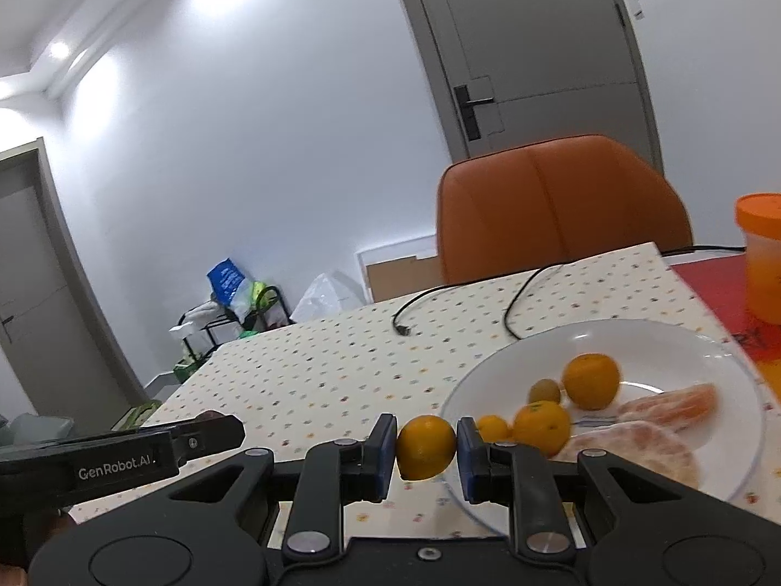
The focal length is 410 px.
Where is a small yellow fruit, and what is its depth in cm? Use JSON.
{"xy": [425, 443], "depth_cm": 12.1}
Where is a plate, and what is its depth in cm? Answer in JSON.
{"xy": [656, 357], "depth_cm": 27.1}
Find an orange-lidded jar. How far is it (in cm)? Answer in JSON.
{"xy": [774, 295], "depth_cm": 27.4}
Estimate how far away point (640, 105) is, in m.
1.342
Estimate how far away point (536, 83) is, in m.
1.387
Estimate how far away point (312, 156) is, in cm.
166.3
